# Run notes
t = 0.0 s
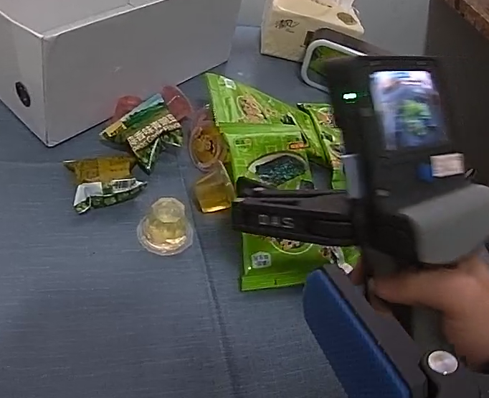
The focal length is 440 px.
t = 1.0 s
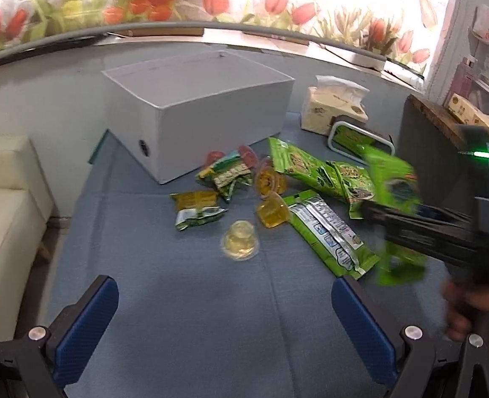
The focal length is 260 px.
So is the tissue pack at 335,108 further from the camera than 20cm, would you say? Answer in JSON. {"value": true}
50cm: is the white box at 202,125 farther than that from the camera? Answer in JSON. {"value": false}
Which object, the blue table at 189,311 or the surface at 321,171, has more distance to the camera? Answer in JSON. {"value": "surface at 321,171"}
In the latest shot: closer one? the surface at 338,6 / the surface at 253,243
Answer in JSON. {"value": "surface at 253,243"}
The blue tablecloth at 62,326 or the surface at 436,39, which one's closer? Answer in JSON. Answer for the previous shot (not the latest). {"value": "blue tablecloth at 62,326"}
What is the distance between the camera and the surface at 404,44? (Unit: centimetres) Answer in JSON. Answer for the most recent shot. {"value_cm": 60.9}
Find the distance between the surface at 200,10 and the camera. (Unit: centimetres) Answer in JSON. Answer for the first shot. {"value_cm": 45.0}
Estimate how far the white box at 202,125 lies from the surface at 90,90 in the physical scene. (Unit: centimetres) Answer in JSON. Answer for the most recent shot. {"value_cm": 45.6}
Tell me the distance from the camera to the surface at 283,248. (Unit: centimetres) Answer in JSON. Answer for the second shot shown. {"value_cm": 31.8}
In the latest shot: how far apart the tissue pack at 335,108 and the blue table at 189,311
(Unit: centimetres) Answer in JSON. {"value_cm": 46.3}
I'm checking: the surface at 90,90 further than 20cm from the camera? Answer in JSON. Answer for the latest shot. {"value": true}
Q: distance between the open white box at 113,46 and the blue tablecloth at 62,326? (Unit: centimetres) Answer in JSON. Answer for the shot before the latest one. {"value_cm": 24.8}
